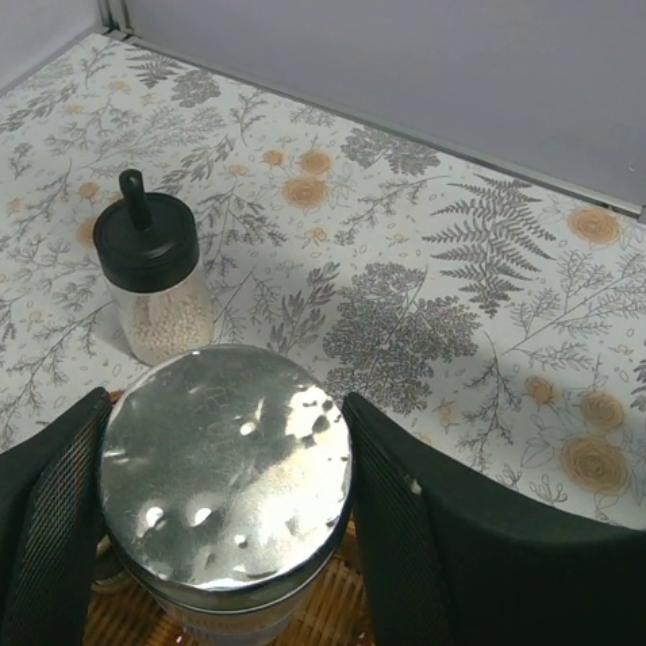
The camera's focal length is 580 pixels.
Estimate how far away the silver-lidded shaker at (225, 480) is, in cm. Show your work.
Physical span ≈ 5.8 cm
Opposite edges: (131, 386), (320, 575)
Span in pixels = √((320 - 131)² + (575 - 386)²) = 267 px
Distance from the camera = focal length · physical span / span in pixels = 580 · 5.8 / 267 = 12.6 cm
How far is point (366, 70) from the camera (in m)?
0.61
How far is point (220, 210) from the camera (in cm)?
50.5
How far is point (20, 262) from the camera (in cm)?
48.2
